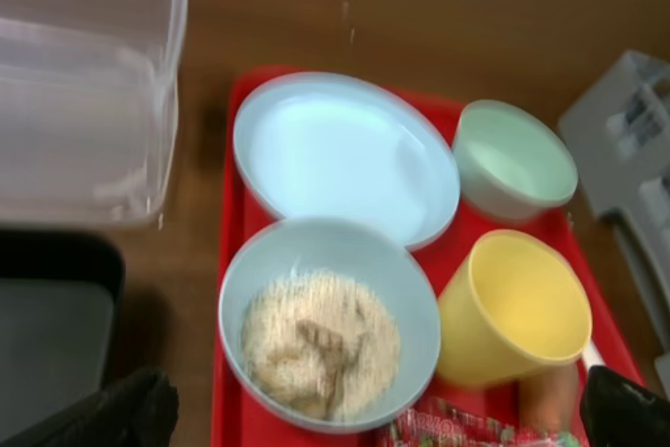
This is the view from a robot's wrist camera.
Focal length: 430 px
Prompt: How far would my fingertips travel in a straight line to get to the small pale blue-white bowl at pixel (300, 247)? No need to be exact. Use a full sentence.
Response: The distance separating the small pale blue-white bowl at pixel (300, 247) from the fingertips is 18 centimeters.

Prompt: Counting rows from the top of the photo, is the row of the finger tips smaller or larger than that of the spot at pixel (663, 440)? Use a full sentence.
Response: The row number is smaller for the finger tips.

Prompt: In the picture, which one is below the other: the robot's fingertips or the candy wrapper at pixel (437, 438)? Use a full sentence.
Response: The candy wrapper at pixel (437, 438) appears below the robot's fingertips in the picture.

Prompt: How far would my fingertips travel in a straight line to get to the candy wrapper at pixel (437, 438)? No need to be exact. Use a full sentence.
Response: The distance separating the candy wrapper at pixel (437, 438) from the fingertips is 17 centimeters.

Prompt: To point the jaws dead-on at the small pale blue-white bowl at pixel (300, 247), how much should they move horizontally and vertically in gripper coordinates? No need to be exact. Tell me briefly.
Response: Go 5 centimeters left and 5 centimeters down.

